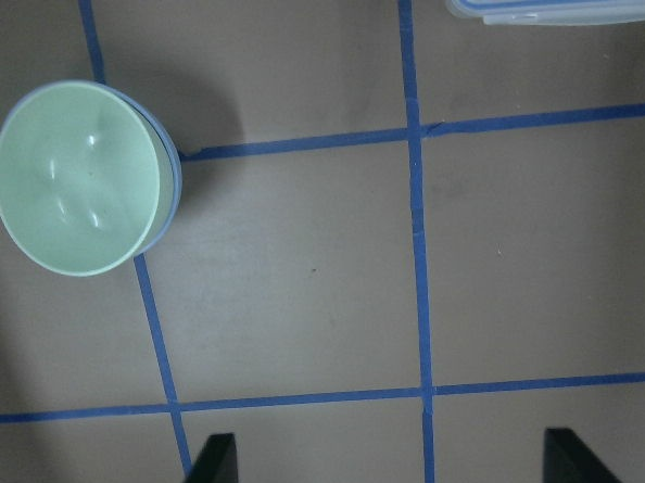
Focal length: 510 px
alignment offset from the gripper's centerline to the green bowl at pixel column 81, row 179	left: 230 millimeters, up: 95 millimeters
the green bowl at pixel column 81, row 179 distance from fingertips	361 millimeters
